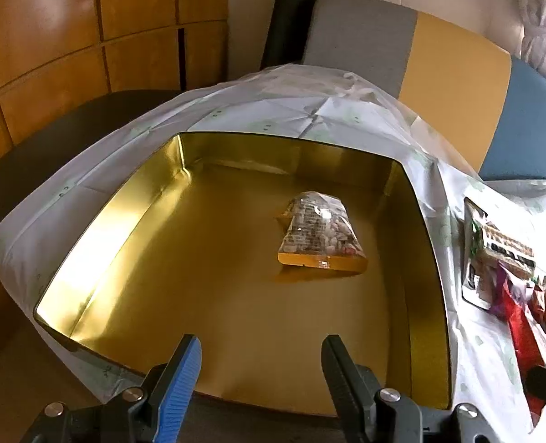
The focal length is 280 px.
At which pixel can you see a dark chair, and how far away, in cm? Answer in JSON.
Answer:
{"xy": [39, 166], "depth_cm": 38.5}

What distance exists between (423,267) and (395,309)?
0.043 meters

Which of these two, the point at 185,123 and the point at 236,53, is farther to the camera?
the point at 236,53

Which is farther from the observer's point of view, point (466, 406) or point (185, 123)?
point (185, 123)

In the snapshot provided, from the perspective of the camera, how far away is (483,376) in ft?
0.546

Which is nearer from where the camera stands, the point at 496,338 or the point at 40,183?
the point at 496,338

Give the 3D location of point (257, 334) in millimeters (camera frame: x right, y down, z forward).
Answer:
(-11, 83, 193)

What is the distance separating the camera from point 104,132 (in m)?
0.462

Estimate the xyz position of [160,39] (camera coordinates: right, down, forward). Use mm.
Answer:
(-420, -735, 865)

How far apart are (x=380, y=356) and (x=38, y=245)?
14.51 inches

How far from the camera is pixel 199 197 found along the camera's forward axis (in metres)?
0.308

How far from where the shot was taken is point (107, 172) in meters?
0.347

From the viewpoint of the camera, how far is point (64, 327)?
16.2cm

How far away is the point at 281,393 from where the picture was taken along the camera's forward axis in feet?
0.526

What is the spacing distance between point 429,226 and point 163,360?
0.319m

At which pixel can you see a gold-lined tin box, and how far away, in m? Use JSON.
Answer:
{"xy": [94, 239], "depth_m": 0.204}

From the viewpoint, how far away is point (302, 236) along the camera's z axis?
238mm

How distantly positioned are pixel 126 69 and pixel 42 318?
968 mm

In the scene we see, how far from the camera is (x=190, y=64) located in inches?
42.87
